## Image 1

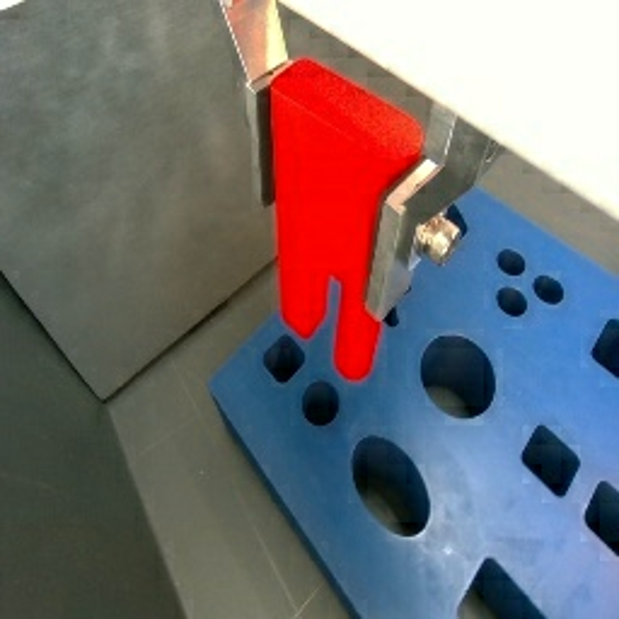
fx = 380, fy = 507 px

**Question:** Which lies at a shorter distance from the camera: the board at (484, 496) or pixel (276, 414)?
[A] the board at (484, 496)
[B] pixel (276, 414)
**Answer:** [A] the board at (484, 496)

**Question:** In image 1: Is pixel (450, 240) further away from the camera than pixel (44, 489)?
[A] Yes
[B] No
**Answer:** [B] No

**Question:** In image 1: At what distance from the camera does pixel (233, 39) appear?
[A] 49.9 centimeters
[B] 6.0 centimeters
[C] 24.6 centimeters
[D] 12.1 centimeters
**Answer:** [D] 12.1 centimeters

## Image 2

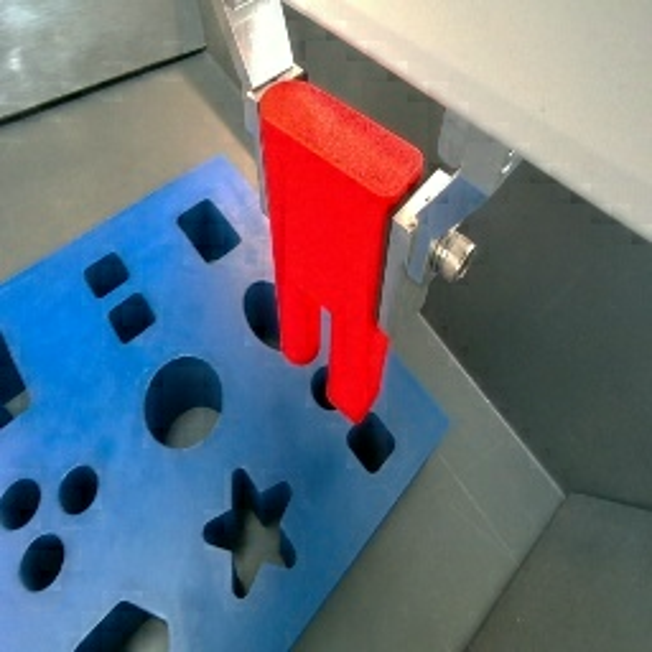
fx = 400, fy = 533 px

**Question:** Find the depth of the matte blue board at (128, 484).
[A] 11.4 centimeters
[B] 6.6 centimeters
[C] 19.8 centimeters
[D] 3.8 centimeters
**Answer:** [C] 19.8 centimeters

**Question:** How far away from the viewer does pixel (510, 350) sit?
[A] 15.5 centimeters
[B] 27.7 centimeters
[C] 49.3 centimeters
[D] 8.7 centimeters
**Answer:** [B] 27.7 centimeters

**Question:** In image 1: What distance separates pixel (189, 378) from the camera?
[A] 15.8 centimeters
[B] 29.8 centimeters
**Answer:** [B] 29.8 centimeters

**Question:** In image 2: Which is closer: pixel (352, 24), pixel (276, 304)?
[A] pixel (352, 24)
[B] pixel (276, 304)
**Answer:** [A] pixel (352, 24)

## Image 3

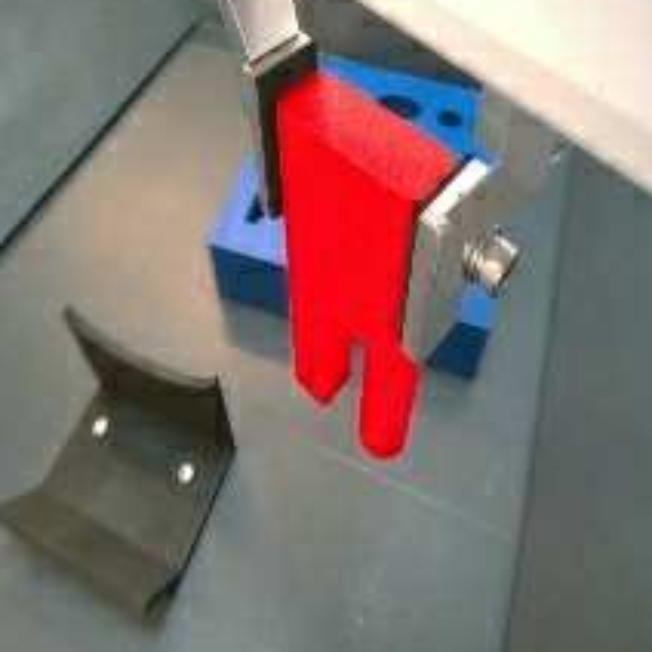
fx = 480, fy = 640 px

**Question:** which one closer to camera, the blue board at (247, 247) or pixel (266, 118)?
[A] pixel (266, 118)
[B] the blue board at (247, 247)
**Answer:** [A] pixel (266, 118)

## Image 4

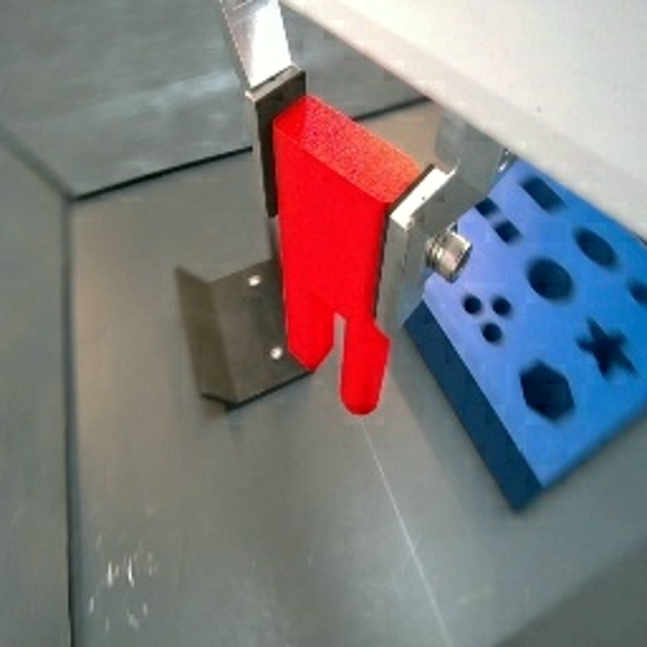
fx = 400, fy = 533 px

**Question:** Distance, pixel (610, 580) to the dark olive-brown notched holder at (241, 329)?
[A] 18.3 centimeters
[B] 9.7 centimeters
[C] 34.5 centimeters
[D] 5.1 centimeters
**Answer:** [C] 34.5 centimeters

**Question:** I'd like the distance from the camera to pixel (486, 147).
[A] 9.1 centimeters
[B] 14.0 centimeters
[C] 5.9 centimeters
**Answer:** [A] 9.1 centimeters

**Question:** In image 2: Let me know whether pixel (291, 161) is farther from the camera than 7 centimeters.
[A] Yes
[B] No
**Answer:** [A] Yes

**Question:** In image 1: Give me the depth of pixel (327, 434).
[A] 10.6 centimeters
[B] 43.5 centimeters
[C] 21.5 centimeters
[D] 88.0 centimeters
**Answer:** [C] 21.5 centimeters

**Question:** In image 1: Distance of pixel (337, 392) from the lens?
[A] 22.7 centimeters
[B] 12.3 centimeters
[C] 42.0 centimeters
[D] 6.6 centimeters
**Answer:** [A] 22.7 centimeters

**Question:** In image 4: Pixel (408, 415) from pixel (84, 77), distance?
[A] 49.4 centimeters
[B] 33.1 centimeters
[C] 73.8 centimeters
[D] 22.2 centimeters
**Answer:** [A] 49.4 centimeters

